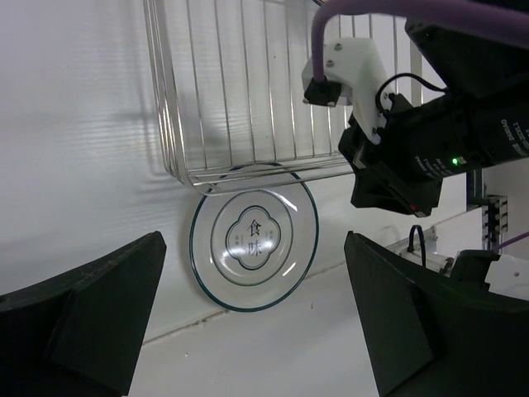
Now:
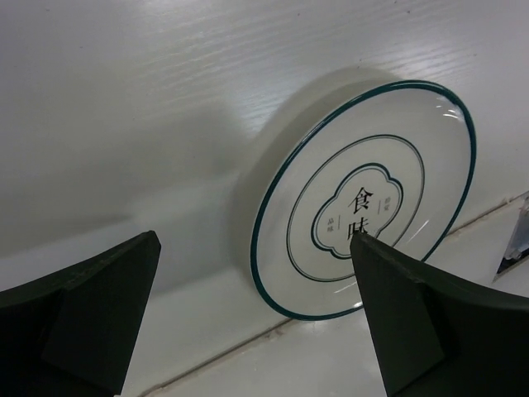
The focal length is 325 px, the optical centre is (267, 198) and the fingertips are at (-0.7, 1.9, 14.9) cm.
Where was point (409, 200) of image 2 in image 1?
[285, 235]
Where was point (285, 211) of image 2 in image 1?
[208, 225]
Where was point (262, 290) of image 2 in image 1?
[200, 281]
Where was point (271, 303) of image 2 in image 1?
[208, 293]
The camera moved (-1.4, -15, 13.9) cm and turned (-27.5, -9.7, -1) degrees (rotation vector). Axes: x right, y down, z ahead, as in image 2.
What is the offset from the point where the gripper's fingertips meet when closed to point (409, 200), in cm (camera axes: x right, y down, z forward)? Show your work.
In image 1: (285, 235)
Lens distortion: small
Without the rotation = (285, 235) rotated by (27.5, 9.7, 1) degrees = (346, 73)
Shift in y = 73 − 200 = -127 px
Pixels from centre = 73 − 198 = -125 px
Depth = (focal length × move down − pixels from centre × move ahead) / shift = (325 × (-15) − (-125) × 13.9) / (-127) = (-4875 − (-1737.5)) / (-127) = -3137.5 / (-127) = 24.7 cm
Right of the camera = (x − centre x) × depth / focal length = (409 − 267) × 24.7 / 325 = 10.8 cm
Down from the camera = (y − centre y) × depth / focal length = (200 − 198) × 24.7 / 325 = 0.2 cm
From the fingertips = (right, down, depth) − fingertips = (10.8, 0.2, 24.7) − (-0.7, 1.9, 14.9) = (11.5, -1.7, 9.8) cm
If I closed now, would that point be between the fingertips? no
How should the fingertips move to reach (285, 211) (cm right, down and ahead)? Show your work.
In image 1: (208, 225)
Lens distortion: small
Without the rotation = (208, 225) rotated by (27.5, 9.7, 1) degrees = (263, 62)
Shift in y = 62 − 211 = -149 px
Pixels from centre = 62 − 198 = -136 px
Depth = (focal length × move down − pixels from centre × move ahead) / shift = (325 × (-15) − (-136) × 13.9) / (-149) = (-4875 − (-1890.4)) / (-149) = -2984.6 / (-149) = 20.0 cm
Right of the camera = (x − centre x) × depth / focal length = (285 − 267) × 20.0 / 325 = 1.1 cm
Down from the camera = (y − centre y) × depth / focal length = (211 − 198) × 20.0 / 325 = 0.8 cm
From the fingertips = (right, down, depth) − fingertips = (1.1, 0.8, 20.0) − (-0.7, 1.9, 14.9) = (1.8, -1.1, 5.1) cm
If I closed now, would that point be between the fingertips? no
